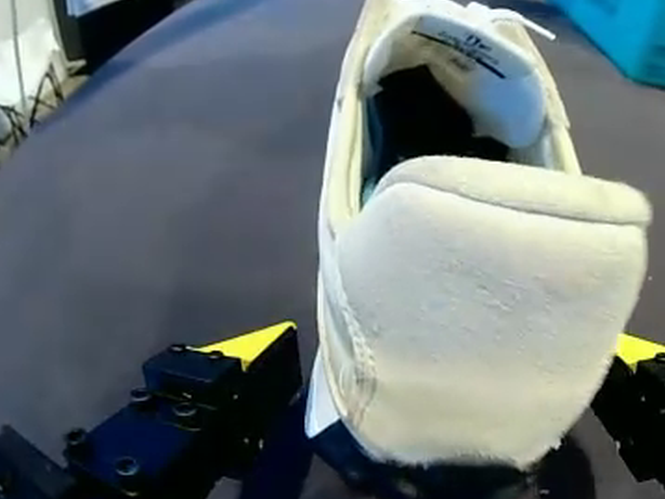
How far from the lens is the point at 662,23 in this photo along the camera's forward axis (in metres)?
0.225

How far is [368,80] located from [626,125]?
10.60 inches

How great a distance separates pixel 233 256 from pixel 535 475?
16.6 cm

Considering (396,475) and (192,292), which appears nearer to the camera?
(396,475)

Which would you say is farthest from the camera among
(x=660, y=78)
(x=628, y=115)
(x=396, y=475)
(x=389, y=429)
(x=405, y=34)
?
(x=660, y=78)

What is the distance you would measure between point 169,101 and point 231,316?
236 mm

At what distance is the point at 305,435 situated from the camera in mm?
137

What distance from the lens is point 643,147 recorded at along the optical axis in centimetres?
22.0

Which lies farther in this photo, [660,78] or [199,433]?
[660,78]

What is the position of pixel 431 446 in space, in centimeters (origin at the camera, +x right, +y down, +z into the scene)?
(1.5, 3.6, 6.2)

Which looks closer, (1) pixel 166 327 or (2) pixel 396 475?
(2) pixel 396 475

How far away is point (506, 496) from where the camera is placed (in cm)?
11.0

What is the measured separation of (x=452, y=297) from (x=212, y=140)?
25.4 cm

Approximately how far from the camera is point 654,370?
0.058 m

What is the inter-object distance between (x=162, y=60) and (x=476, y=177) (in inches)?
18.05

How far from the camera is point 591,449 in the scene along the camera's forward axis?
0.112m

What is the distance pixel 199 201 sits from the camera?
0.226 m

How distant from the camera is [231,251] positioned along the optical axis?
199 mm

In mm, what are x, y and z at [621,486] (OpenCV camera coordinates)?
(97, 98, 99)

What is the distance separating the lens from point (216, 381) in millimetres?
81

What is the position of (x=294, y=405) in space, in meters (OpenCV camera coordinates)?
(-0.018, 0.061, 0.145)

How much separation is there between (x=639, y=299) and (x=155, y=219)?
10.57 inches

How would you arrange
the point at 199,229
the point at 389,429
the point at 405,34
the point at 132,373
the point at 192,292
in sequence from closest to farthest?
the point at 389,429 → the point at 405,34 → the point at 132,373 → the point at 192,292 → the point at 199,229
